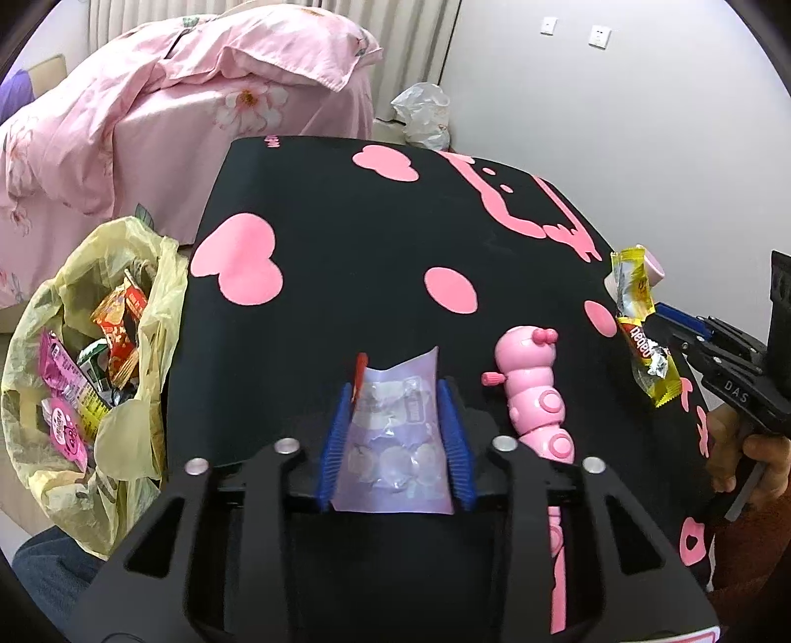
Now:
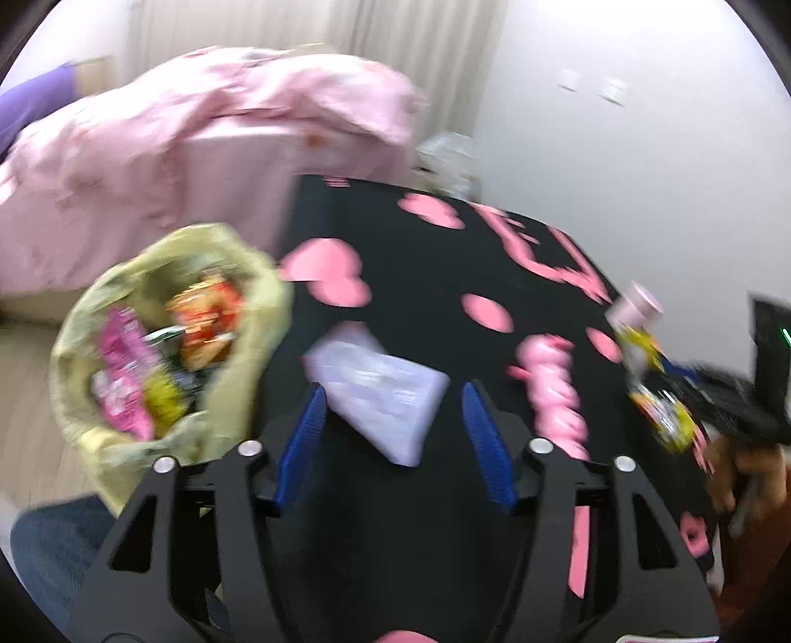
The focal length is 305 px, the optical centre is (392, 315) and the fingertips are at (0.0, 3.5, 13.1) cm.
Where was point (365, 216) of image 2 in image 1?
[300, 178]
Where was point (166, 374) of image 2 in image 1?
[97, 395]
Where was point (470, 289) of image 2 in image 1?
[434, 259]
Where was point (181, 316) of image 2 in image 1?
[104, 328]
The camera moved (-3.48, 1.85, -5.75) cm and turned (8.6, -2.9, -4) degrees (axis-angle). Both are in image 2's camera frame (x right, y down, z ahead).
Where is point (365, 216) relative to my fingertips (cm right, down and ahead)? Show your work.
Match in image 1: (300, 178)
Lens distortion: too large to triangulate
Depth by eye ≈ 33.3 cm
Right of the camera ≈ -3.0 cm
Down from the camera ≈ -11.3 cm
Offset = (right, down, depth) - fingertips = (-3.0, -11.3, 33.3) - (0.0, 3.5, 13.1) = (-3.0, -14.8, 20.2) cm
If I closed now, would that point be between the fingertips? no
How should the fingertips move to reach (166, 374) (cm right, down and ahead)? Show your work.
Match in image 1: (97, 395)
Lens distortion: too large to triangulate
Depth by eye ≈ 20.4 cm
Right of the camera ≈ -19.3 cm
Down from the camera ≈ 5.0 cm
Offset = (right, down, depth) - fingertips = (-19.3, 5.0, 20.4) - (0.0, 3.5, 13.1) = (-19.3, 1.5, 7.3) cm
If I closed now, would that point be between the fingertips? no
